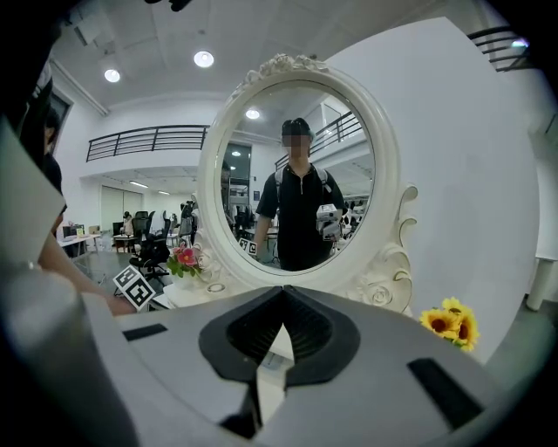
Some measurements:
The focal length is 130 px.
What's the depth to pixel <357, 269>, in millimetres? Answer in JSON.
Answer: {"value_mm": 239}
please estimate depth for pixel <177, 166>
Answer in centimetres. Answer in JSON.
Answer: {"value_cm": 293.9}
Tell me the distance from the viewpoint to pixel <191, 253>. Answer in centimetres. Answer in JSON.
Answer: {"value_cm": 36.9}
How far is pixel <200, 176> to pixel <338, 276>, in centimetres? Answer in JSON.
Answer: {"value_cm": 48.1}
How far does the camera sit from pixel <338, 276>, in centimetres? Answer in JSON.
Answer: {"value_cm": 25.3}
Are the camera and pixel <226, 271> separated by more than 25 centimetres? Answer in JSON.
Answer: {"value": true}
